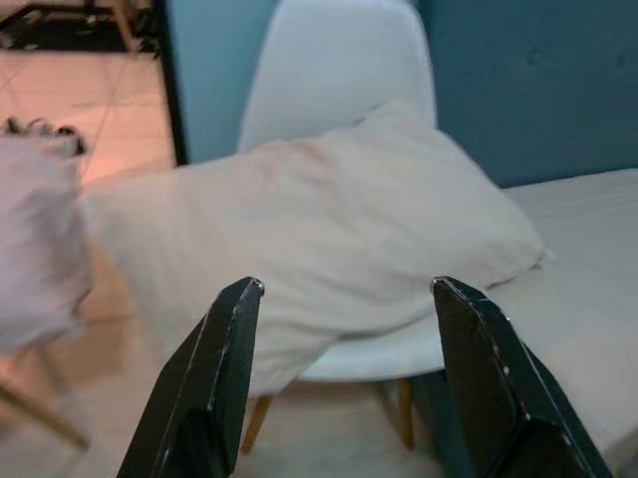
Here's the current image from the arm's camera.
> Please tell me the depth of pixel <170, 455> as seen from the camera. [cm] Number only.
6.1
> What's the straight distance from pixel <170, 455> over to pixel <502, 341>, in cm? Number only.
6.2
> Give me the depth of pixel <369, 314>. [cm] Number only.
51.7
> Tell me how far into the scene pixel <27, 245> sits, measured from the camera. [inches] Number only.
20.2
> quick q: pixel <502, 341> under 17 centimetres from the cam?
Yes.
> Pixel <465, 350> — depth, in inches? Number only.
3.5
